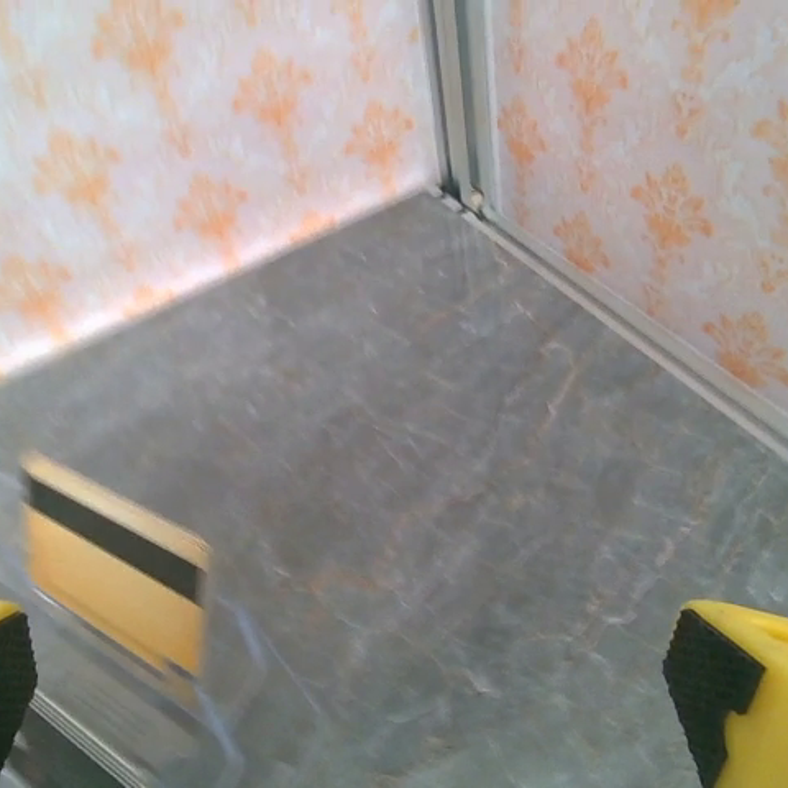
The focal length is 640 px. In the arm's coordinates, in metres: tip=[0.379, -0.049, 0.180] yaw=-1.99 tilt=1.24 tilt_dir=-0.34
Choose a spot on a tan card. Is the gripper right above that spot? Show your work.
Tan card: at (117, 567)
Where the gripper would land: below the image
Error right in the image ≈ -0.094 m
Error up in the image ≈ 0.063 m
Image right, in the arm's axes = (cos(yaw), sin(yaw)) = (cos(-1.99), sin(-1.99)) = (-0.407, -0.913)
Image up, in the arm's axes = (-sin(yaw), cos(yaw)) = (0.913, -0.407)
Move = error right × image right + error up × image up = -0.094 × (-0.407, -0.913) + 0.063 × (0.913, -0.407) = (0.096, 0.060) m
Target = tip + move = (0.379, -0.049) + (0.096, 0.060) = (0.475, 0.011) m
Length of the move = √(0.096² + 0.060²) = 0.113 m
Lined up (within 0.02 m)? 0.113 ≥ 0.02, so no
